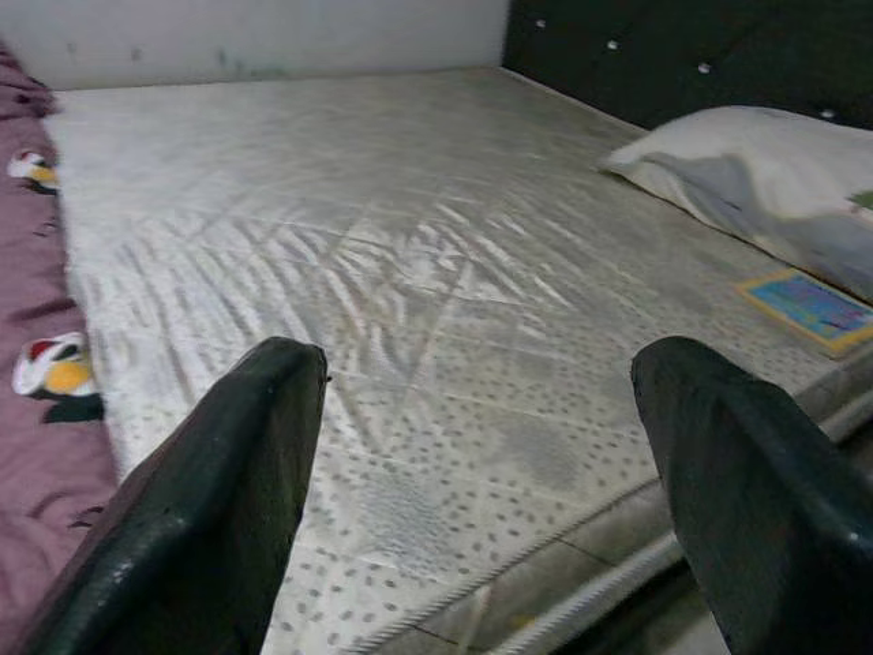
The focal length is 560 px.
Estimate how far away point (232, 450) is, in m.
0.065
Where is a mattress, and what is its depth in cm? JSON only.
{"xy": [426, 225], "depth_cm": 88.7}
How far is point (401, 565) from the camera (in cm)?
44.7
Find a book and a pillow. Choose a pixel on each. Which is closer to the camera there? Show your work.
Book: pixel (820, 313), depth ≈ 80.9 cm
Pillow: pixel (780, 180), depth ≈ 90.5 cm
Depths: 80.9 < 90.5
Closer: book
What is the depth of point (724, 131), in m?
1.003
